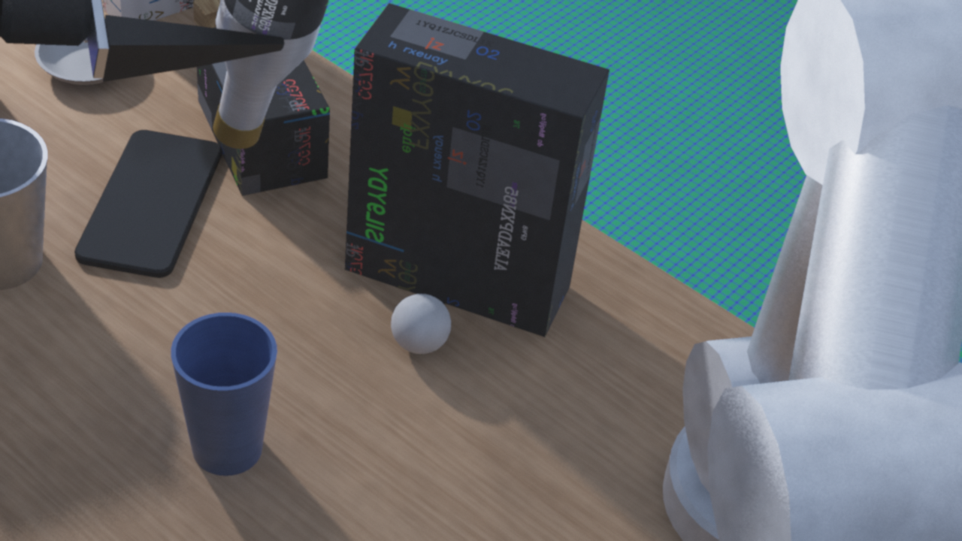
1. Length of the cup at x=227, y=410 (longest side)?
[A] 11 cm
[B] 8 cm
[A] 11 cm
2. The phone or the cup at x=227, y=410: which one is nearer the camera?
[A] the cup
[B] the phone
[A] the cup
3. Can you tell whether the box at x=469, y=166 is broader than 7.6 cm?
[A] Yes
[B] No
[A] Yes
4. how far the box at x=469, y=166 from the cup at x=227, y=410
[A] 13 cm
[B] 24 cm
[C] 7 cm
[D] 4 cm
[B] 24 cm
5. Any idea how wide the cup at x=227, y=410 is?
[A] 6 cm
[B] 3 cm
[A] 6 cm
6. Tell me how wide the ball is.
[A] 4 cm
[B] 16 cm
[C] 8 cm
[A] 4 cm
